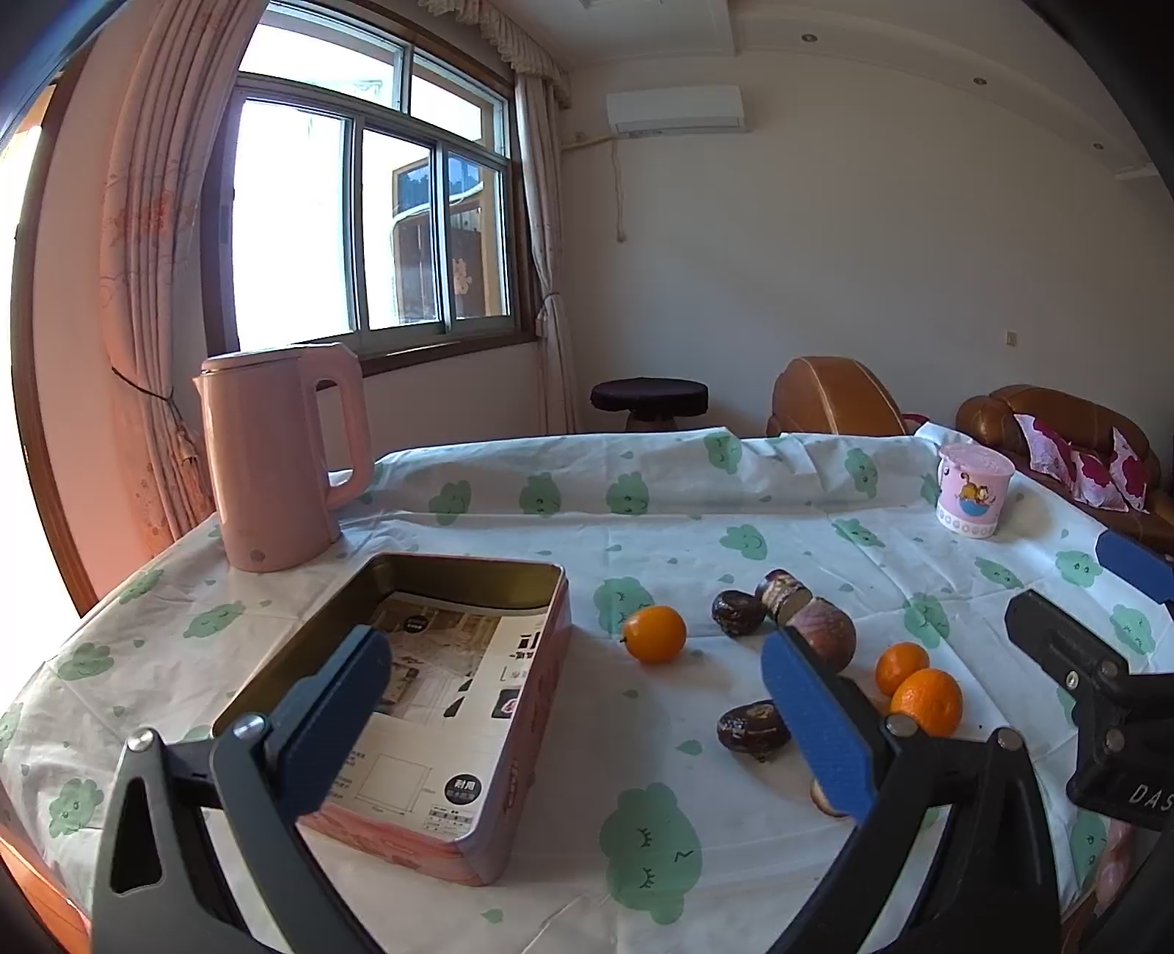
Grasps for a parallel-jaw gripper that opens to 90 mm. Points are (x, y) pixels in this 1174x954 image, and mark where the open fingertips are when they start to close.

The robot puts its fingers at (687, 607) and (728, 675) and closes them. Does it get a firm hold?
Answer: No

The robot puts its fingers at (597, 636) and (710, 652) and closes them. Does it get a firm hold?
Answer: Yes

